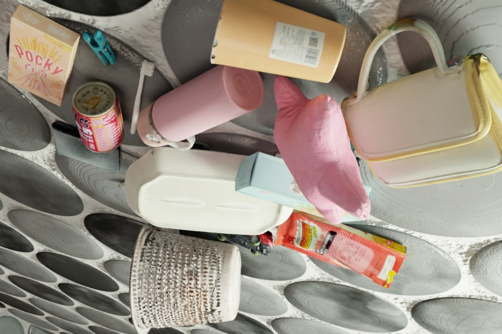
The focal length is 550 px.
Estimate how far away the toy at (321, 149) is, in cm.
63.3
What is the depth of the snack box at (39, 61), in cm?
75.9
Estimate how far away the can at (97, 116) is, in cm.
80.1
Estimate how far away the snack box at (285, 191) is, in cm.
76.8
